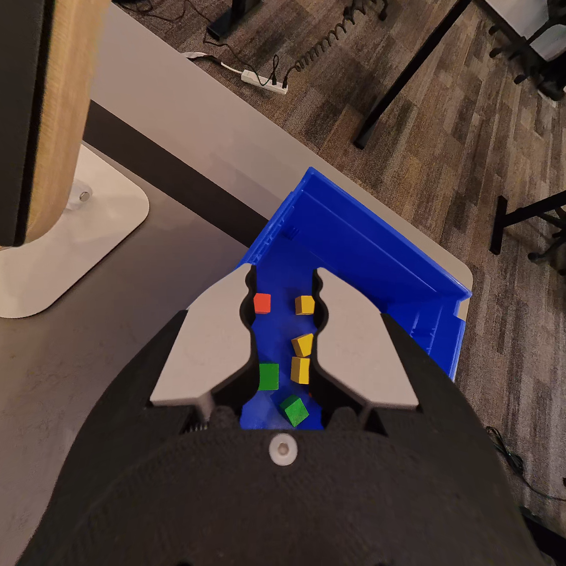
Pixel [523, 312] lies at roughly 6 feet from the camera.
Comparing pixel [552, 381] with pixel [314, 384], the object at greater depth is pixel [552, 381].
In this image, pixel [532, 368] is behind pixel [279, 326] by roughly 4 feet.
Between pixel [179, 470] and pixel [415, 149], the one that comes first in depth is pixel [179, 470].
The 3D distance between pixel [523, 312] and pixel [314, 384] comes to 8 feet.
